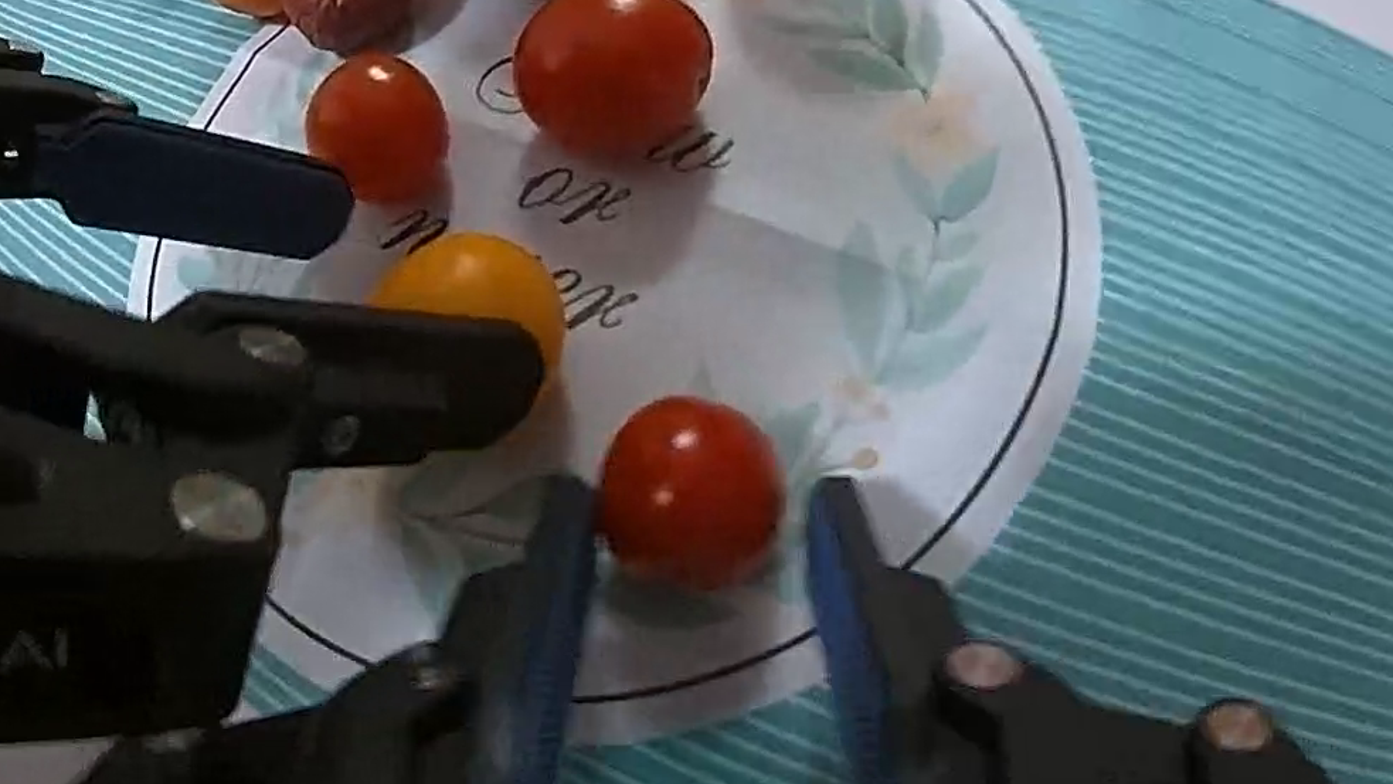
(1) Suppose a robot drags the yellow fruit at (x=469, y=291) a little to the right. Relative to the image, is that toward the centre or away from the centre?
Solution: toward the centre
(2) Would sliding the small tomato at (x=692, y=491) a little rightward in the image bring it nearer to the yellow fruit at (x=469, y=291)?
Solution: no
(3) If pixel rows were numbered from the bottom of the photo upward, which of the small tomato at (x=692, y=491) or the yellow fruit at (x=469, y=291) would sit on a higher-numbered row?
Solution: the yellow fruit
